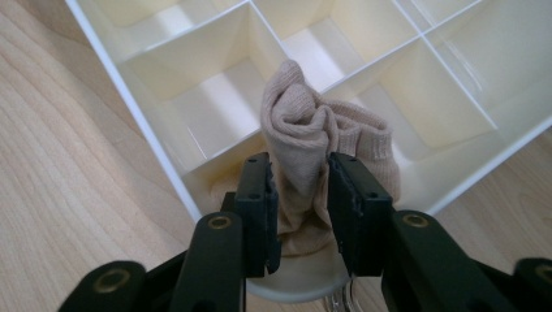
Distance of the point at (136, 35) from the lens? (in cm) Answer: Its depth is about 17 cm.
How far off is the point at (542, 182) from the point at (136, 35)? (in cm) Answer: Roughly 27 cm in a straight line.
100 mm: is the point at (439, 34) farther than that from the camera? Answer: yes
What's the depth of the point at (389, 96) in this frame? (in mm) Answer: It's roughly 177 mm from the lens.
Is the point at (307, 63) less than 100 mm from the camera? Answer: no
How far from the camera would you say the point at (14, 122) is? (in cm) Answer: Close to 16 cm.
